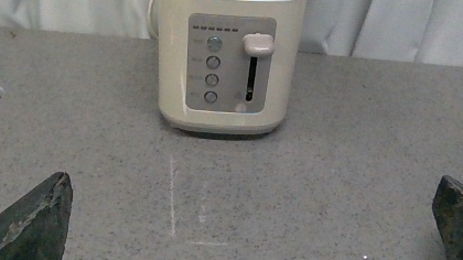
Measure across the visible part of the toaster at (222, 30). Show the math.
Physical span ≈ 14.3 cm
Opposite edges: (158, 25), (299, 37)
Span in the image = √((299 − 158)² + (37 − 25)²) = 142 px
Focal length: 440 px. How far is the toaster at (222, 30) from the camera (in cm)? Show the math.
Distance = focal length × physical span ÷ span in the image = 440 × 14.3 ÷ 142 = 44.3 cm
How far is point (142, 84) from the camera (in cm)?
60.9
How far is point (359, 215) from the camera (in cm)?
42.4
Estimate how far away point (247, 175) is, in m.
0.463
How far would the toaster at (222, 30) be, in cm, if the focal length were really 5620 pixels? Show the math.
Distance = focal length × physical span ÷ span in the image = 5620 × 14.3 ÷ 142 = 566.0 cm
